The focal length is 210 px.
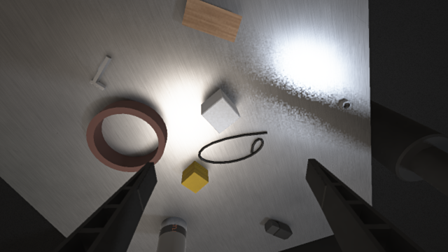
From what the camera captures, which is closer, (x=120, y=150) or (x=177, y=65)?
(x=177, y=65)

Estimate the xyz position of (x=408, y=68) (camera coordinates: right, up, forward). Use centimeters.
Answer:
(96.5, 29.7, 112.0)

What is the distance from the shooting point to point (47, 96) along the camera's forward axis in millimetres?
255

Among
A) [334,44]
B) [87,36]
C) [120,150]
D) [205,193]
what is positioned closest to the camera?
[87,36]

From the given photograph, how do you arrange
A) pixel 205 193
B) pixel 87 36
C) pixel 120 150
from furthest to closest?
pixel 205 193
pixel 120 150
pixel 87 36

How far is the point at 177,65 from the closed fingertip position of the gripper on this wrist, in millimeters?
158

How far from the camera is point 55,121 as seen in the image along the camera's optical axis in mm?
269

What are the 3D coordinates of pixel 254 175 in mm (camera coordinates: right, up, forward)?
(48, -78, 339)

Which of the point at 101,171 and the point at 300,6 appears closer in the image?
the point at 300,6

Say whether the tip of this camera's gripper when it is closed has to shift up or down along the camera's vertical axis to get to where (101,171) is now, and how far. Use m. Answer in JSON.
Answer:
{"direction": "down", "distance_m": 0.035}

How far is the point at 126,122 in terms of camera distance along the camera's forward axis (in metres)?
0.28

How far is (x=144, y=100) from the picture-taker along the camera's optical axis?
0.27 metres

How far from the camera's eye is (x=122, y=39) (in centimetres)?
23.6

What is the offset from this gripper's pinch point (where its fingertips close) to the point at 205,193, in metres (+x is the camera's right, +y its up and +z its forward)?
(-0.034, -0.078, 0.196)

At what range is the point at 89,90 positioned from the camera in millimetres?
256

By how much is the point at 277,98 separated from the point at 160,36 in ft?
0.53

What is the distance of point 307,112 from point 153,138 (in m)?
0.21

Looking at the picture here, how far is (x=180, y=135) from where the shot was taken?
0.30m

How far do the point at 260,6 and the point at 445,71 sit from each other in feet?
4.82

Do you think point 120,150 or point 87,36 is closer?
point 87,36

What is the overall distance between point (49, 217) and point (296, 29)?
17.58 inches

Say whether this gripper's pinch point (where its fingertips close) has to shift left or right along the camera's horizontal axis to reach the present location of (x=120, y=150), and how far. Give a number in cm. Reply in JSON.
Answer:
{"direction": "left", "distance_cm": 14.7}

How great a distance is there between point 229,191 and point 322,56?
0.24 meters

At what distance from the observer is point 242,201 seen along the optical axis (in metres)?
0.36

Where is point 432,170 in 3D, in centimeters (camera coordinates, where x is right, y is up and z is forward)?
(29.2, -6.2, 30.2)

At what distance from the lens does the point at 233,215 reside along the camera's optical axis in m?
0.37

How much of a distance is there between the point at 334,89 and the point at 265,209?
226 millimetres
